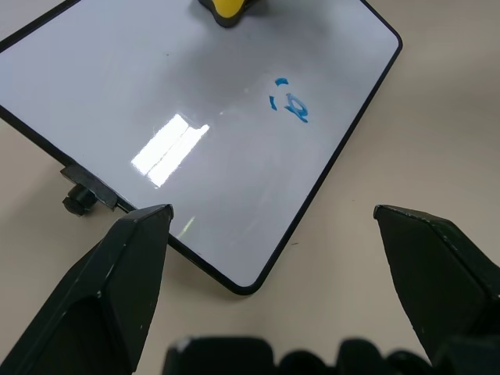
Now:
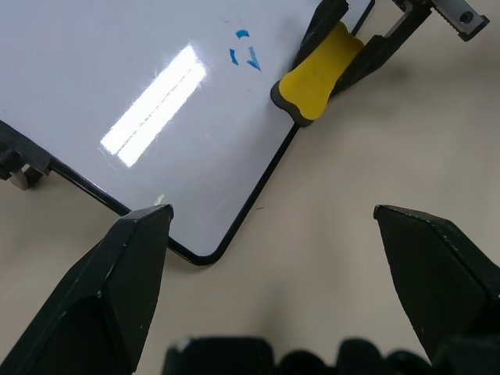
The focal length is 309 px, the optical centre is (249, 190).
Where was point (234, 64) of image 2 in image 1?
[273, 109]
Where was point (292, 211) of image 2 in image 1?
[326, 246]
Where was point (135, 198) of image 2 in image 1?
[185, 232]
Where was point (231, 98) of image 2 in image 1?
[270, 141]
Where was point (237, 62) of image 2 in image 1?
[276, 107]
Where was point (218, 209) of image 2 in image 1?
[258, 243]
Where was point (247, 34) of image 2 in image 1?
[286, 82]
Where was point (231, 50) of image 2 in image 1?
[271, 97]
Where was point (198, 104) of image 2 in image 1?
[241, 146]
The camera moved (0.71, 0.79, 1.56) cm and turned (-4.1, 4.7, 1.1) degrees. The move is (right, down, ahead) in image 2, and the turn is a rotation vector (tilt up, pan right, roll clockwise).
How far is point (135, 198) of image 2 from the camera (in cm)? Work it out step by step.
Match in image 1: (185, 232)
Lens distortion: small
Without the rotation = (185, 232) rotated by (4.1, -4.7, -1.1) degrees = (159, 212)
Shift in x = 159 - 135 = 24 px
Pixels from centre = 159 - 249 = -90 px
Depth = (focal length · move right - pixels from centre · move ahead) / shift = (309 · 0.71 - (-90) · 1.56) / 24 = (219.39 - (-140.4)) / 24 = 359.79 / 24 = 15.0 cm
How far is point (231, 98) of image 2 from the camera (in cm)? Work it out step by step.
Match in image 1: (270, 141)
Lens distortion: small
Without the rotation = (270, 141) rotated by (4.1, -4.7, -1.1) degrees = (244, 118)
Shift in y = 118 - 98 = 20 px
Pixels from centre = 118 - 190 = -72 px
Depth = (focal length · move down - pixels from centre · move ahead) / shift = (309 · 0.79 - (-72) · 1.56) / 20 = (244.11 - (-112.32)) / 20 = 356.43 / 20 = 17.8 cm
